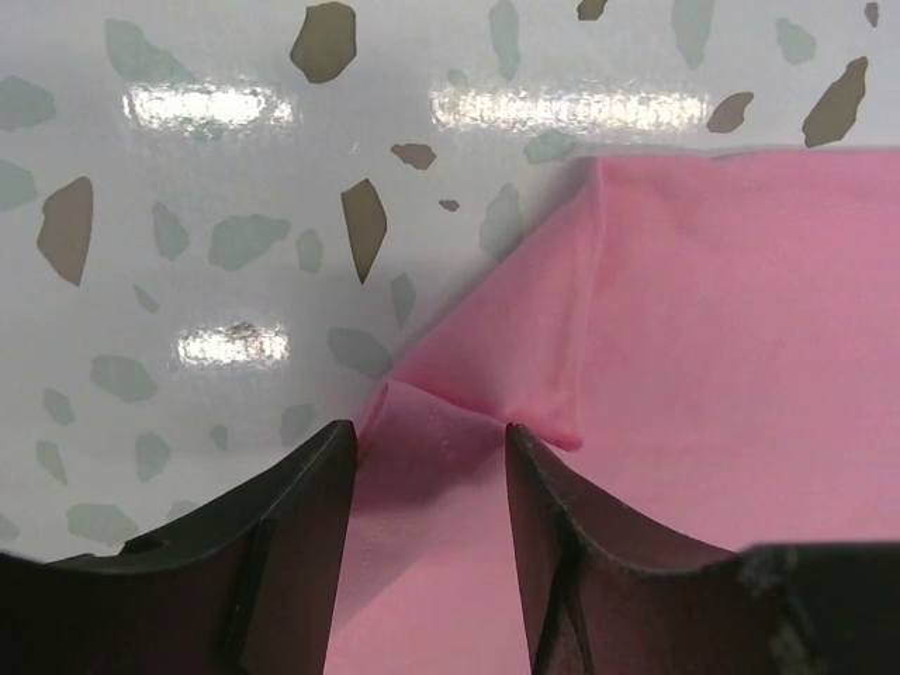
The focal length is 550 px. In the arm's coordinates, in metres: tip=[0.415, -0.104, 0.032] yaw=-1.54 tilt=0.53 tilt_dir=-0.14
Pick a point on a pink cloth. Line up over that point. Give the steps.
Pink cloth: pixel (692, 331)
Spot straight below the gripper: (424, 397)
Gap right in the image ≈ 0.084 m
Gap up in the image ≈ 0.019 m
Image right, in the arm's axes = (cos(yaw), sin(yaw)) = (cos(-1.54), sin(-1.54)) = (0.031, -1.000)
Image up, in the arm's axes = (-sin(yaw), cos(yaw)) = (1.000, 0.031)
Move = gap right × image right + gap up × image up = 0.084 × (0.031, -1.000) + 0.019 × (1.000, 0.031) = (0.022, -0.083) m
New position = tip + move = (0.415, -0.104) + (0.022, -0.083) = (0.437, -0.187) m
Length of the move = √(0.022² + (-0.083)²) = 0.086 m
Lined up to begin with (within 0.02 m)? 0.086 ≥ 0.02, so no
